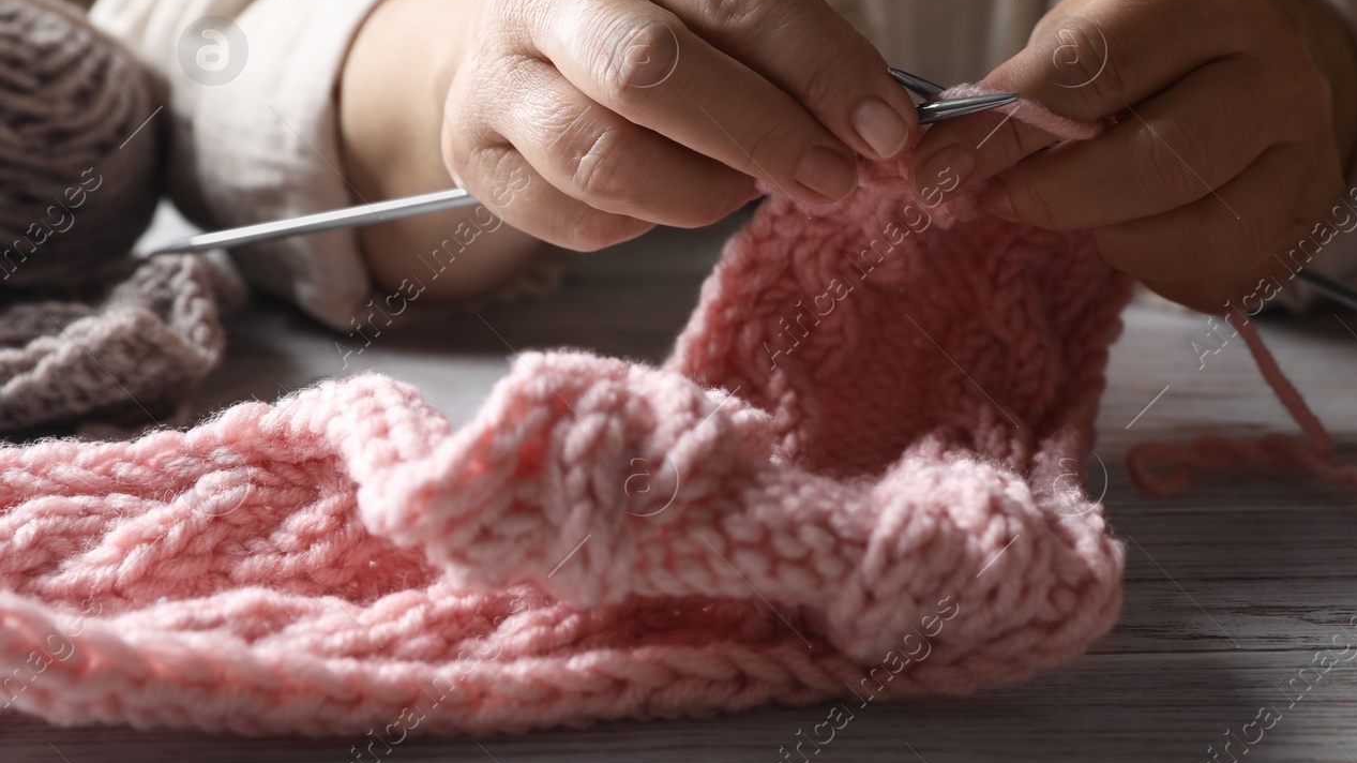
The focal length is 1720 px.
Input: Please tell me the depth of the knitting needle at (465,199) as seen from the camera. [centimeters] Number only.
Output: 54.8
